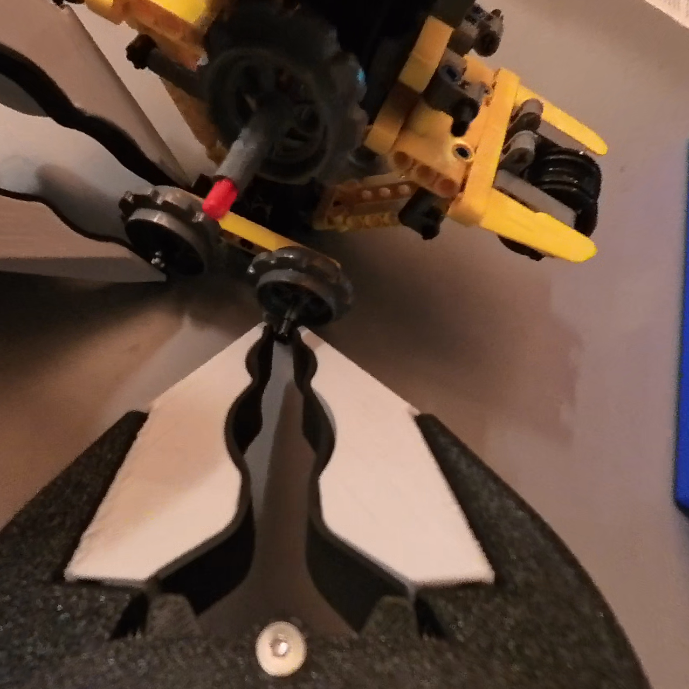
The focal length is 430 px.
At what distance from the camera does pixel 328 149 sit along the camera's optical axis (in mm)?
98

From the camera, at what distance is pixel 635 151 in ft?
1.045

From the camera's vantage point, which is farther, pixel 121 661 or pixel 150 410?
pixel 150 410

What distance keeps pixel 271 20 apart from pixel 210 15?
50mm

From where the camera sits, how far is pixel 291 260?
0.475ft

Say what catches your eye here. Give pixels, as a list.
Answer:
- thin black pin (284, 324)

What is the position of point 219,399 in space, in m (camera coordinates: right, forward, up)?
(-0.030, 0.096, -0.013)

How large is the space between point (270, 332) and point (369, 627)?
91 millimetres

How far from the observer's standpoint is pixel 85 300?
0.496ft

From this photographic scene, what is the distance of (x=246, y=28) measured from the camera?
85 mm

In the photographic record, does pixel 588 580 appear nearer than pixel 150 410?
Yes

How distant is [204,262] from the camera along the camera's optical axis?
0.148 metres

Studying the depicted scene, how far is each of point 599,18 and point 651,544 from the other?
0.363m

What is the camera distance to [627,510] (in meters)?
0.212

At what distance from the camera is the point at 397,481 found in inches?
3.14

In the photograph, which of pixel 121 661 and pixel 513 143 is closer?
pixel 121 661

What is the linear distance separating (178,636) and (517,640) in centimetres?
4.4

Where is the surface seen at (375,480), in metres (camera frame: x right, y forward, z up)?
(0.005, 0.079, -0.025)
